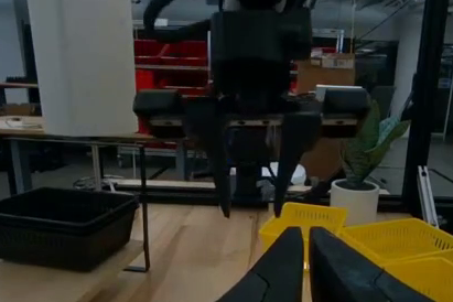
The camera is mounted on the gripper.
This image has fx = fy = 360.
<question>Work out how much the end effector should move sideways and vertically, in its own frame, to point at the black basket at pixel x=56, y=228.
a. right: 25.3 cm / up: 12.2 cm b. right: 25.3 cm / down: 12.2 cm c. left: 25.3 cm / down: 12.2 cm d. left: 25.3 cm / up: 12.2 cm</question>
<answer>c. left: 25.3 cm / down: 12.2 cm</answer>
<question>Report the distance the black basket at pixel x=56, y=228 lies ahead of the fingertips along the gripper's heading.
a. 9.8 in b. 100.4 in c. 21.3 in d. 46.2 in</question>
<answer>a. 9.8 in</answer>
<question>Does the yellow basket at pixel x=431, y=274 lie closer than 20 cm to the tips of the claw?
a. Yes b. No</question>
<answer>b. No</answer>
